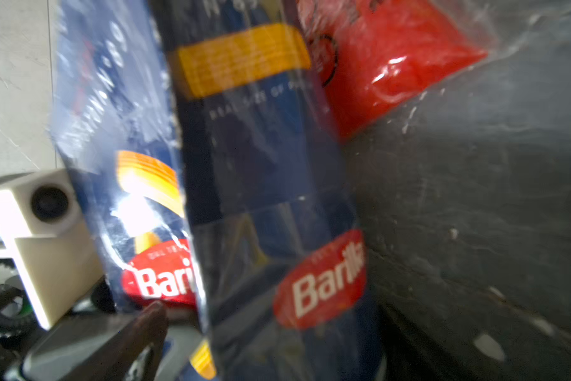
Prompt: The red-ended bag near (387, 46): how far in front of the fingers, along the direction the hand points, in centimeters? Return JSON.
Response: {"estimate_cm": 3.1}

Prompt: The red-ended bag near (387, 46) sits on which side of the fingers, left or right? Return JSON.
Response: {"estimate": "right"}

